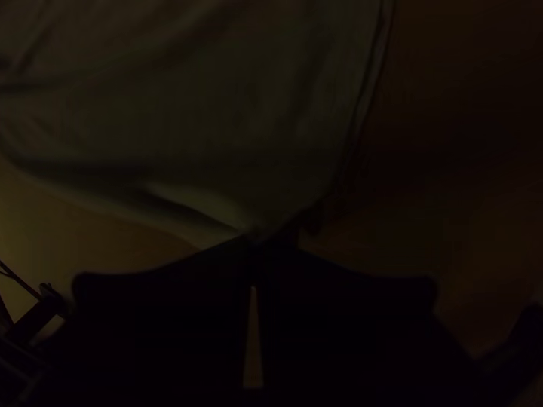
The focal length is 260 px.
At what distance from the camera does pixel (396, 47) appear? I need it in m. 0.120 m
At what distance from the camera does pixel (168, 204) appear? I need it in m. 0.139 m
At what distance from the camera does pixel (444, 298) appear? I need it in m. 0.183 m
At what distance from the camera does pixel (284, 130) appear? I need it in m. 0.121 m
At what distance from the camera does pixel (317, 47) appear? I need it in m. 0.126 m
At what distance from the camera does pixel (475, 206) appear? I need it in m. 0.152 m
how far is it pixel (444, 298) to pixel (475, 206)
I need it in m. 0.087 m
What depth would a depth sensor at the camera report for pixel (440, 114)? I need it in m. 0.132 m
